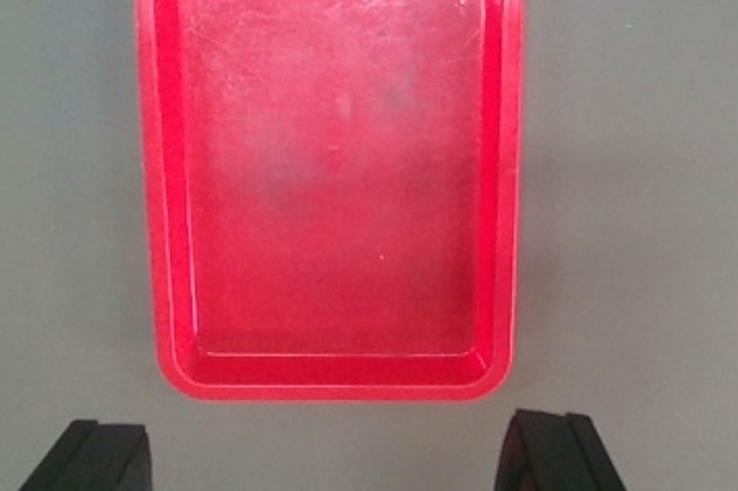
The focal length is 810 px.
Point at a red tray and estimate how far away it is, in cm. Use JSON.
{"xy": [332, 83], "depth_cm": 58.3}
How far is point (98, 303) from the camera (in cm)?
62.1
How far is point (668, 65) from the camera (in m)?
0.58
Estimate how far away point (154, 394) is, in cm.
63.6
